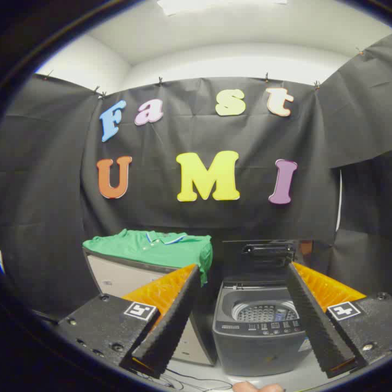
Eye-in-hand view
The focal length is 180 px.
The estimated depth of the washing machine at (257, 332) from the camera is 0.30 m.
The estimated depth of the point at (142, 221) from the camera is 1.16 m.
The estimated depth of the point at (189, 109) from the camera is 1.07 m.
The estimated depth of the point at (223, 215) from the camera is 1.05 m.
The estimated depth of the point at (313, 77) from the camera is 0.86 m.
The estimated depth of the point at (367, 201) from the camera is 0.56 m.
